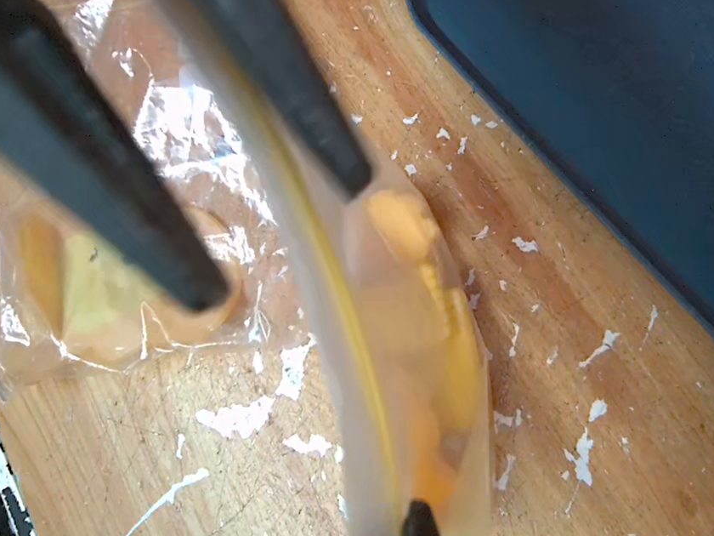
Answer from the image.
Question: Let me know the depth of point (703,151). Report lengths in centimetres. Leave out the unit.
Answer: 24.0

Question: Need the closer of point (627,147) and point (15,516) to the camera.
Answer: point (627,147)

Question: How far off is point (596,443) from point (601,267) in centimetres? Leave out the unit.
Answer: 7.0

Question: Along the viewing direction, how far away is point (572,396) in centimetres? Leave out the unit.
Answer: 24.8

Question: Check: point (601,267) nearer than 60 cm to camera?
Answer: yes

